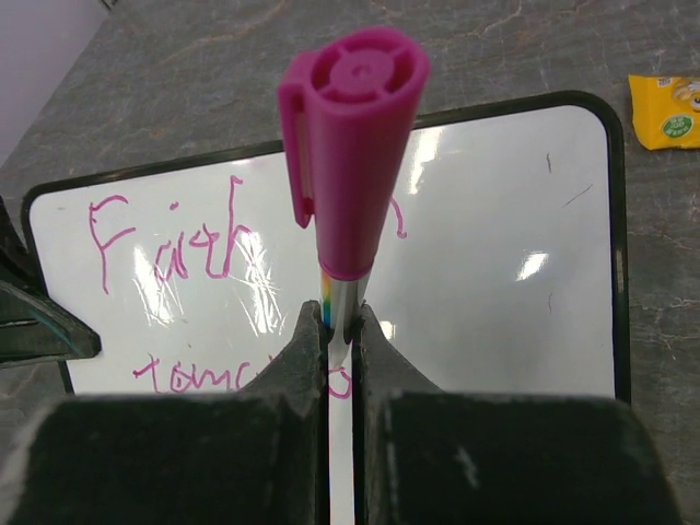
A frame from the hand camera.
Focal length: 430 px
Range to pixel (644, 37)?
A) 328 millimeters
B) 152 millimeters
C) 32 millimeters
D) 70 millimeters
A

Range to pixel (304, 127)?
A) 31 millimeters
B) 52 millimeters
B

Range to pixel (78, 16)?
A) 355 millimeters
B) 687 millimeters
B

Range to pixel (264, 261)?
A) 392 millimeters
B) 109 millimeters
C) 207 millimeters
C

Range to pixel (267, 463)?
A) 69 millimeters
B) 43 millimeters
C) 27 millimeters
B

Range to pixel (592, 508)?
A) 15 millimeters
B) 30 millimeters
B

